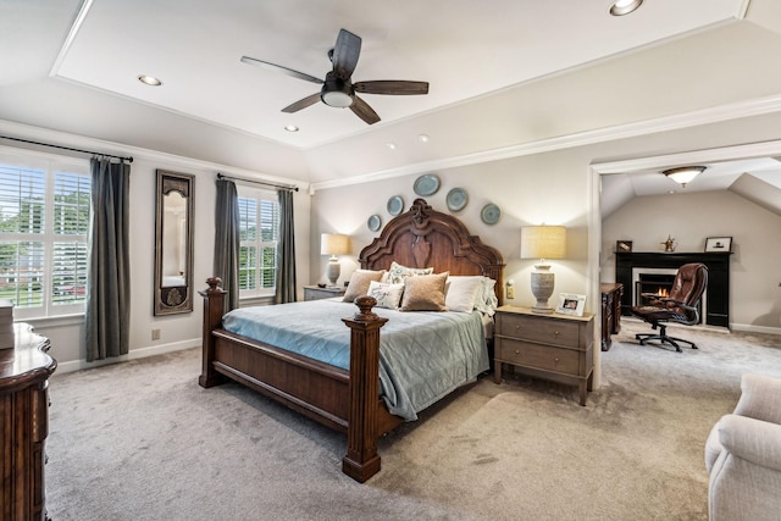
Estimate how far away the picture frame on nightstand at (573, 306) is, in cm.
326.4
